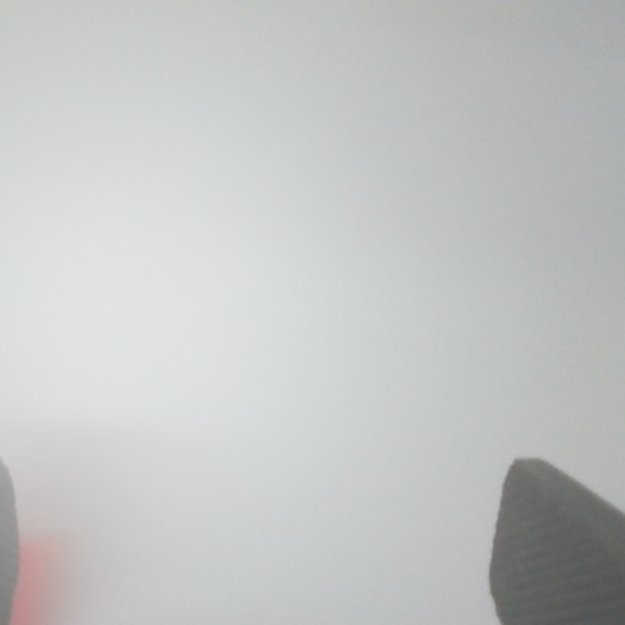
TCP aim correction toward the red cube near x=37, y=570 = left 7.5 cm; down 13.2 cm
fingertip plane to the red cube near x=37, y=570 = 15.9 cm
